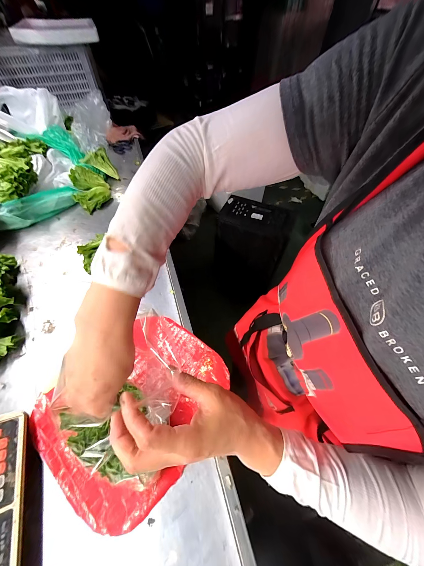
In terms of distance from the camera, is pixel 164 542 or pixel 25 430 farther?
pixel 25 430

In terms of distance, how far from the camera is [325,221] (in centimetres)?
23.5

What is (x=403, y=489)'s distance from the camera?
0.706 feet

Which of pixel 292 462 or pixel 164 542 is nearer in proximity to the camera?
pixel 292 462

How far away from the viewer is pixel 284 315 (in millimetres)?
265

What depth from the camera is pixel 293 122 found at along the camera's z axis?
0.183 m

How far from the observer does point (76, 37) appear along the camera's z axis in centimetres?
120.0

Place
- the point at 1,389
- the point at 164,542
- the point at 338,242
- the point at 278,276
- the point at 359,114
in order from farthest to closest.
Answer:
the point at 278,276 → the point at 1,389 → the point at 164,542 → the point at 338,242 → the point at 359,114

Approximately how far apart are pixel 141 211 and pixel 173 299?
0.390 m

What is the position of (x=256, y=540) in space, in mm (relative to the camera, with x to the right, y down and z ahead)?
(138, 791, 652)

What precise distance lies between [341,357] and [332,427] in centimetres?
9.8

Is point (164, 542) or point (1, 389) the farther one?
point (1, 389)

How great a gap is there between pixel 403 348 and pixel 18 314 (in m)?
0.768

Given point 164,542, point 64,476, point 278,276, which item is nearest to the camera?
point 164,542

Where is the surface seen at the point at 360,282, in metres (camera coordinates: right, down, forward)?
(0.131, -0.001, 0.188)

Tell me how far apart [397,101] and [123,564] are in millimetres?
641

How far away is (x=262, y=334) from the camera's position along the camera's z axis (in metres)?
0.436

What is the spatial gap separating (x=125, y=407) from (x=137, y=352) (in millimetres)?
329

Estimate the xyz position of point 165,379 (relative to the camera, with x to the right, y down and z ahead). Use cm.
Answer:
(-10.1, 20.9, 46.0)

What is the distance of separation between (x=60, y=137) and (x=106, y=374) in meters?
1.157

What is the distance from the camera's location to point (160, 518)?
0.349 metres

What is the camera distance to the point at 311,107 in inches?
6.97

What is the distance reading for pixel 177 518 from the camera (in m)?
0.349
